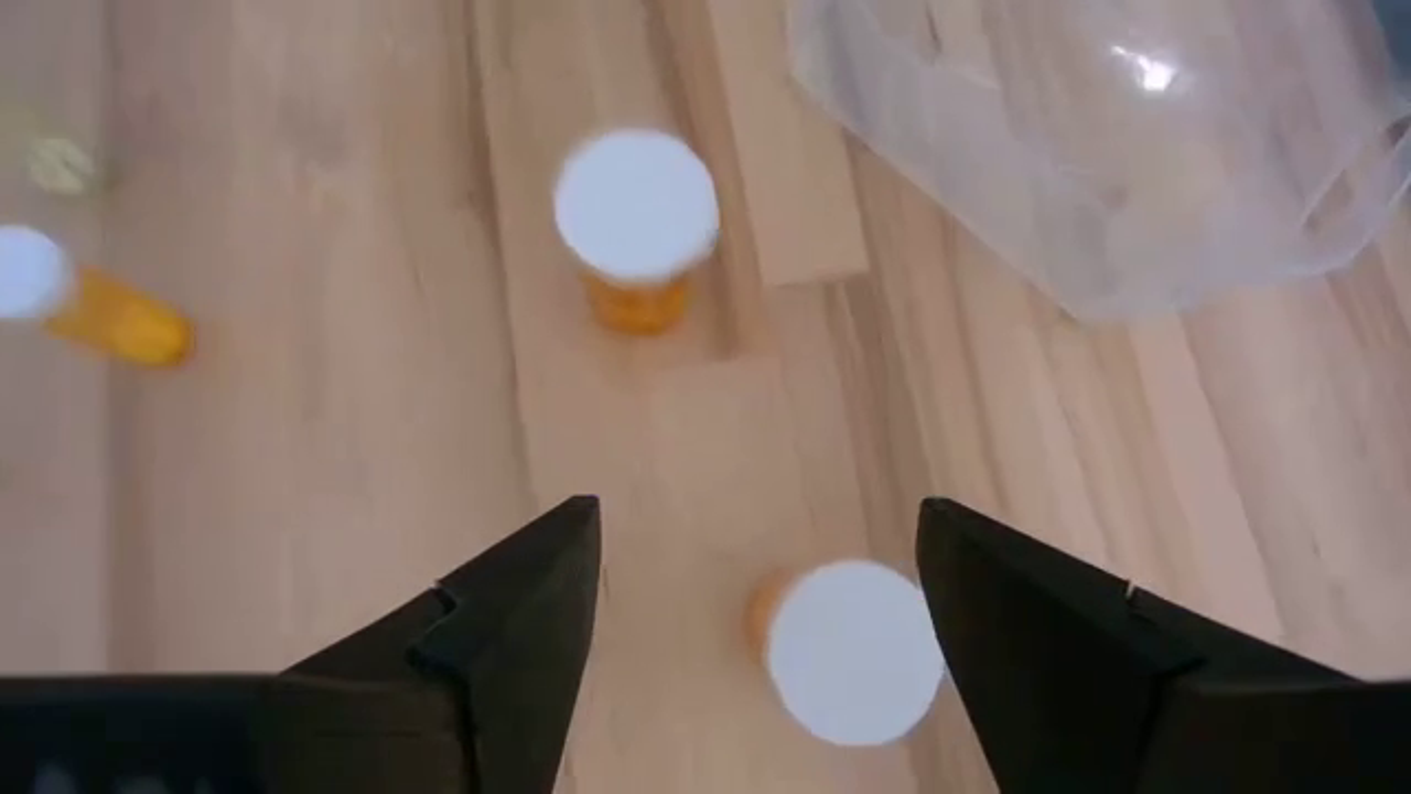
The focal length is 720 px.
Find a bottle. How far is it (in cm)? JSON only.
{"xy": [60, 296], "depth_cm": 19.1}
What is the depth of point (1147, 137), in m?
0.291
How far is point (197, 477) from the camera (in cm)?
23.8
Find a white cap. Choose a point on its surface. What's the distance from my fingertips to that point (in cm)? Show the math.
Where the fingertips would meet: pixel (771, 525), depth ≈ 10.9 cm
White cap: pixel (854, 662), depth ≈ 17.7 cm
Forward = object depth - fingertip depth = 17.7 - 10.9 = 6.8 cm
Right of the fingertips ≈ 2.7 cm
Down from the fingertips ≈ 4.6 cm
Total distance = sqrt(forward^2 + right^2 + down^2) = sqrt(6.8^2 + 2.7^2 + 4.6^2) = 8.6 cm
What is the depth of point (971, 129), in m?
0.284
